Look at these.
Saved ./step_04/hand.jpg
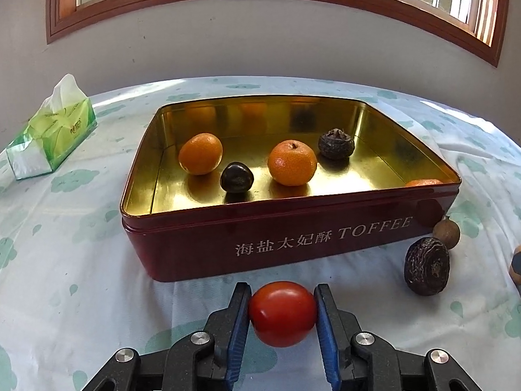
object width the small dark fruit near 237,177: 1.0 inches.
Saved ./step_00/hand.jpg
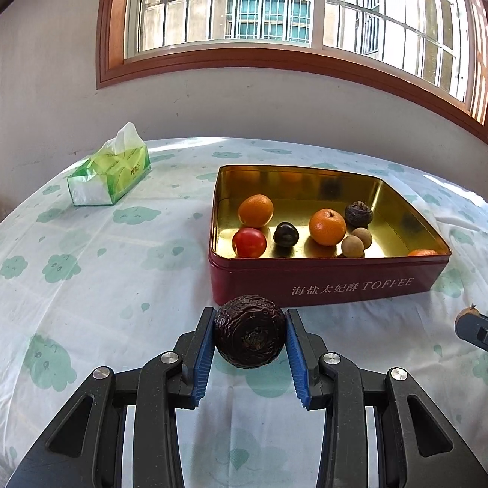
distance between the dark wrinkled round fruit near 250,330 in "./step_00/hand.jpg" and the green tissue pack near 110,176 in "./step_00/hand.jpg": 11.7 inches.
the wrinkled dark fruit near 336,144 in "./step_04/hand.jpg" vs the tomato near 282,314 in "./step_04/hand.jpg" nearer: The tomato.
